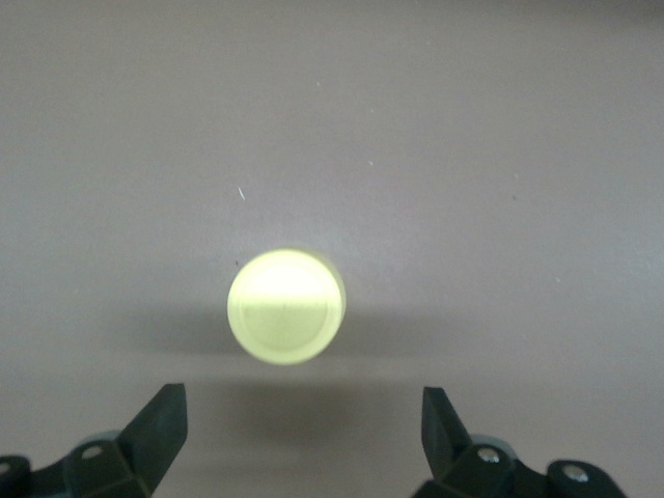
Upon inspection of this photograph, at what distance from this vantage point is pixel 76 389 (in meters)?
0.262

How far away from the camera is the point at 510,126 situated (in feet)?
0.987

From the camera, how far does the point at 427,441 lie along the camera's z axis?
138mm

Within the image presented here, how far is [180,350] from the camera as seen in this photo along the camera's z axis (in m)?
0.270

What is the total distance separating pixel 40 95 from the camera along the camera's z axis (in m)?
0.277

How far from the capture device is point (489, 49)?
305 millimetres

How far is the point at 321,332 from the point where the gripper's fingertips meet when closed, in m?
0.037

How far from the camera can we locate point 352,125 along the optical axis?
0.292m

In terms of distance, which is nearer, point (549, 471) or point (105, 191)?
point (549, 471)

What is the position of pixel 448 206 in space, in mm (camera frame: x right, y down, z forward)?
(83, -32, 292)

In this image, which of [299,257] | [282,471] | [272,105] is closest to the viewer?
[299,257]

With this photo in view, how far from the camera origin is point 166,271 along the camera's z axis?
0.273m

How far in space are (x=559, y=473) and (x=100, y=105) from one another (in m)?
0.326

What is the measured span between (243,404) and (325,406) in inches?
2.18

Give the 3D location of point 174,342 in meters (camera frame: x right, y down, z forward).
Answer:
(-0.108, 0.062, 0.270)

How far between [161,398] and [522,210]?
10.50 inches

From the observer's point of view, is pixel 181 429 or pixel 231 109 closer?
pixel 181 429

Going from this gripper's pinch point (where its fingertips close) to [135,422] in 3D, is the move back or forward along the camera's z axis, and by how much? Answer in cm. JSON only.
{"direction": "back", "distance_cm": 4.2}

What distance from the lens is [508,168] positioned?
29.8 cm

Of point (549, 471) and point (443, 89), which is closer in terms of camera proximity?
point (549, 471)

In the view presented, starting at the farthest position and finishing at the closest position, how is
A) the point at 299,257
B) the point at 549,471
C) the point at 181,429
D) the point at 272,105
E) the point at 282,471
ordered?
the point at 272,105 → the point at 282,471 → the point at 299,257 → the point at 181,429 → the point at 549,471

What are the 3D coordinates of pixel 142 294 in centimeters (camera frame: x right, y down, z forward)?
(-13.0, 2.9, 27.1)

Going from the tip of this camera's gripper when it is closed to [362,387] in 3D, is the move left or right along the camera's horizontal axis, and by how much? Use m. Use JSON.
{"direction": "right", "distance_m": 0.030}

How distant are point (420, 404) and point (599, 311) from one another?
14.9cm

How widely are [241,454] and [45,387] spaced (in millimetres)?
136

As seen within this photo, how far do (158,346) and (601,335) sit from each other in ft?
1.032

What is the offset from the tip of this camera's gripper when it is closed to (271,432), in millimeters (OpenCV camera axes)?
(-32, 62, 105)
